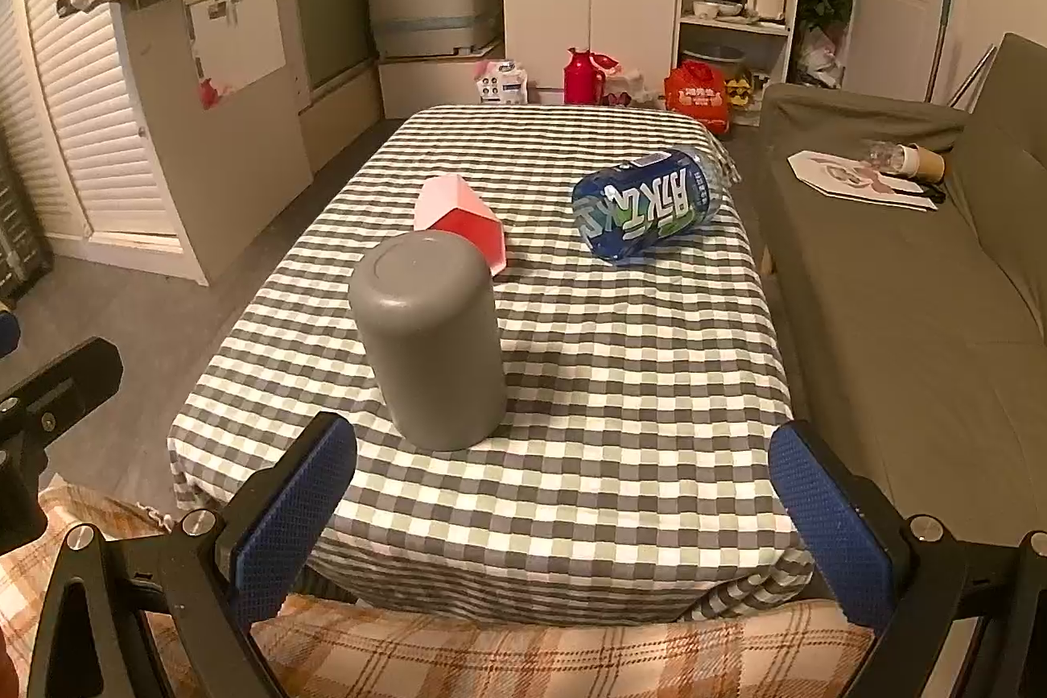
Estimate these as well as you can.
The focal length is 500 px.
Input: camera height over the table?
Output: 23.5 centimeters.
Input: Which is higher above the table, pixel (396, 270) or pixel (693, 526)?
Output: Pixel (396, 270).
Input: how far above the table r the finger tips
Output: 12.6 centimeters.
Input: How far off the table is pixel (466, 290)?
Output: 9.7 centimeters.
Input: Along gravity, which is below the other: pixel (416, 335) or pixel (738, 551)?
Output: Pixel (738, 551).
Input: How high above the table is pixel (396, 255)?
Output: 10.1 centimeters.
